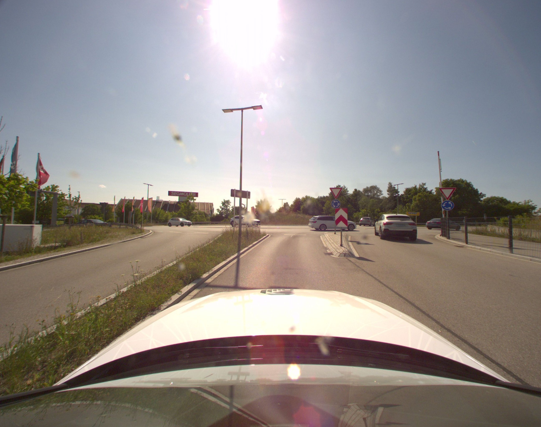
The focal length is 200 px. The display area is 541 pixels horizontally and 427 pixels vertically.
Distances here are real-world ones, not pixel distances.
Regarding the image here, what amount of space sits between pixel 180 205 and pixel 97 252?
2145 inches

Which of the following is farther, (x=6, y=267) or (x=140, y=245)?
(x=140, y=245)

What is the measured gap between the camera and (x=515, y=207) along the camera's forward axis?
48.8 meters

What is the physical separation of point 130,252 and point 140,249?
0.77 metres

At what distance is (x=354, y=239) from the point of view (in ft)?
39.3

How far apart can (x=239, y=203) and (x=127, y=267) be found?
7.15 metres

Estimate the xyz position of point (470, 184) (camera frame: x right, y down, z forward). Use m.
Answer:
(54.73, -7.73, 56.33)

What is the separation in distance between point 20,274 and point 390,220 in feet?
48.0

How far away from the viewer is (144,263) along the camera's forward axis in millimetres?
6256

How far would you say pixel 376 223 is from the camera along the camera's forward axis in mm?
14443

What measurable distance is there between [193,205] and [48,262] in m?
58.6

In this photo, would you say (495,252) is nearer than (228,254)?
No

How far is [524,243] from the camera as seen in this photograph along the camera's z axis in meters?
10.9

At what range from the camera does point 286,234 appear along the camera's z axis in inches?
580

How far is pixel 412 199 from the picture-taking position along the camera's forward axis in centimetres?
6153

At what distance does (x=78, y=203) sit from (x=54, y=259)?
1950 centimetres

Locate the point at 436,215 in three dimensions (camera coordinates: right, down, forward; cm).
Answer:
(3935, 64, 4894)

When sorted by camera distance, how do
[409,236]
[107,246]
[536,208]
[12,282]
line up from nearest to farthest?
[12,282] → [107,246] → [409,236] → [536,208]

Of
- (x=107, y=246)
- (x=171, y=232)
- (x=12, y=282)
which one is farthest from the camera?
(x=171, y=232)

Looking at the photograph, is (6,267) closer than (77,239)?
Yes

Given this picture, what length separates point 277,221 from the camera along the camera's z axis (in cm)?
3654

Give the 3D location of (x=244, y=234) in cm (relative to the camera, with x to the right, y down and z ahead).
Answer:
(-167, 123, 1152)

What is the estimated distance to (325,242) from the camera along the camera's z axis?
10.5m
